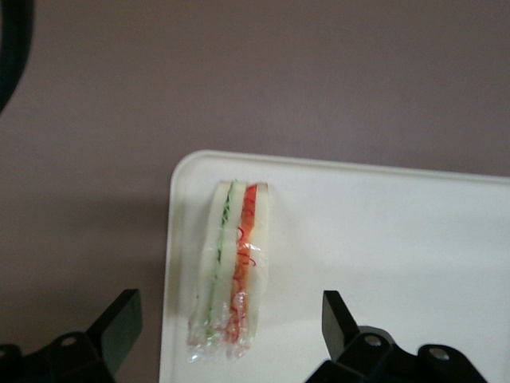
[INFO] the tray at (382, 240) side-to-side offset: Right by 6 in.
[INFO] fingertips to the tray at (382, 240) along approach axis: 6 in.
